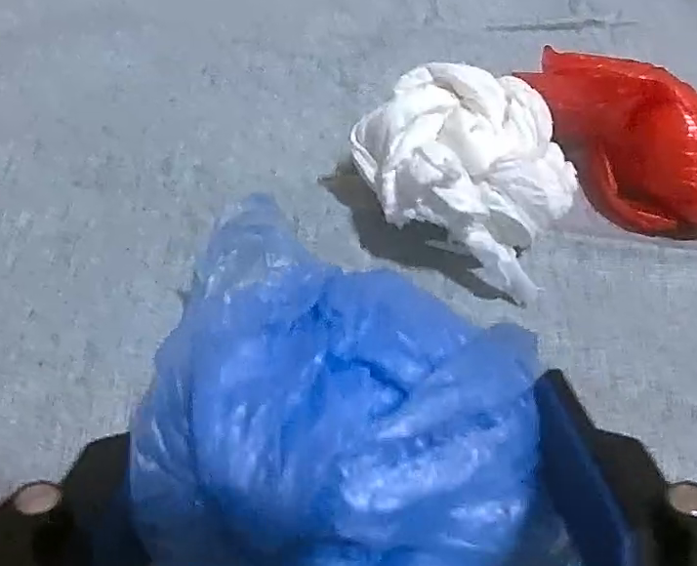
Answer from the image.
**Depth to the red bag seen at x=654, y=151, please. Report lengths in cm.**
17.4 centimetres

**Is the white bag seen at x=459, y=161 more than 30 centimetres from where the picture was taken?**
No

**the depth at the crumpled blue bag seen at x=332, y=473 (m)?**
0.084 metres

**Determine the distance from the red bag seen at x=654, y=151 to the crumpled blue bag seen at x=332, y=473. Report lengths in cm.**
15.3 centimetres

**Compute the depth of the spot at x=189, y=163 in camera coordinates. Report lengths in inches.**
7.1 inches

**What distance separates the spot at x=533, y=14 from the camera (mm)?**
273 millimetres

